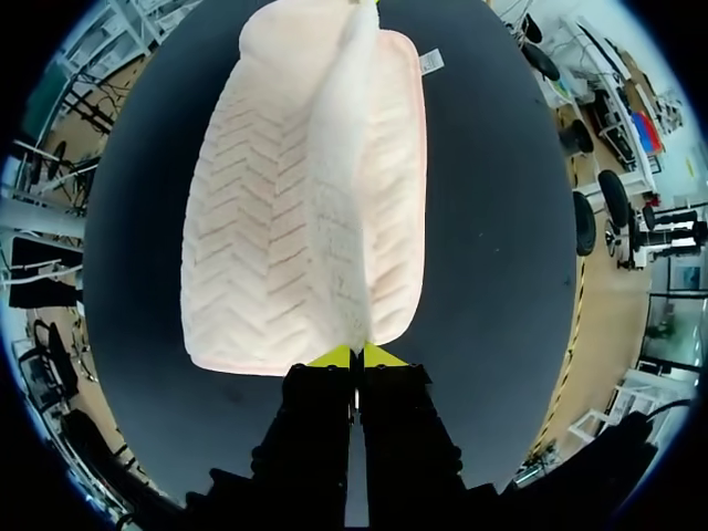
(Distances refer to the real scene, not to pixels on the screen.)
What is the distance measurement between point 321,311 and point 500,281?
16.9 cm

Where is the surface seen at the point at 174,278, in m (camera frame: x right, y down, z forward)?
(-0.172, 0.015, 0.166)

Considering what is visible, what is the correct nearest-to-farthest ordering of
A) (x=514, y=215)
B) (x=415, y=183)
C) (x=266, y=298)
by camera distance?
(x=266, y=298) < (x=415, y=183) < (x=514, y=215)

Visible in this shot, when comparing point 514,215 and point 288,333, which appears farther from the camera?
point 514,215

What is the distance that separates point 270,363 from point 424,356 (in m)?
0.127

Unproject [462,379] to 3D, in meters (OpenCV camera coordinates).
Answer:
(0.101, 0.115, 0.191)

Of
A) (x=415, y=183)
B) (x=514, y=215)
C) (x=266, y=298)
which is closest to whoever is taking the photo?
(x=266, y=298)

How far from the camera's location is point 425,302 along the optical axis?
0.188 metres

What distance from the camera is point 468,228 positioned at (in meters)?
0.194

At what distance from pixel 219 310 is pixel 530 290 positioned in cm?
29.2

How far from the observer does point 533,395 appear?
0.661ft

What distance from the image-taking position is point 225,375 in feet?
0.553

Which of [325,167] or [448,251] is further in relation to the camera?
[448,251]

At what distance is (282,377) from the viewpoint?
175 millimetres

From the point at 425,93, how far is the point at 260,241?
0.221 meters

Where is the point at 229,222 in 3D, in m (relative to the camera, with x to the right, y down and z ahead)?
(-0.099, -0.030, 0.156)

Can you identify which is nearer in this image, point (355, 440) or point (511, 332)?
point (355, 440)

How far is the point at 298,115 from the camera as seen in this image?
175mm

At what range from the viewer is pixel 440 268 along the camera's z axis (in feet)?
0.624

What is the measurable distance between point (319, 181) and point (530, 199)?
0.226 m

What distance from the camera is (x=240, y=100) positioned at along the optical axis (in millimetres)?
163

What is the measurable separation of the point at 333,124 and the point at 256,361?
0.197 m

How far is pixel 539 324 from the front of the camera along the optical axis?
0.664 ft
